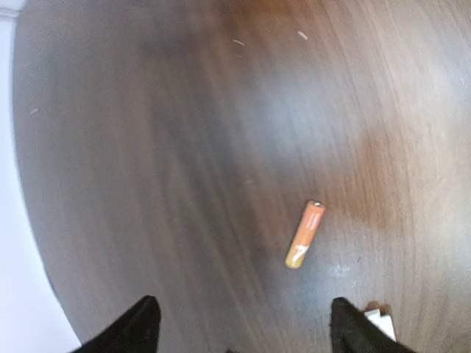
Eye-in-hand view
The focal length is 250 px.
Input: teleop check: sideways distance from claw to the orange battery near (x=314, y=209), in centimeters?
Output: Right 4.0 cm.
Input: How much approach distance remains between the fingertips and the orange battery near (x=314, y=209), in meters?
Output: 0.056 m.
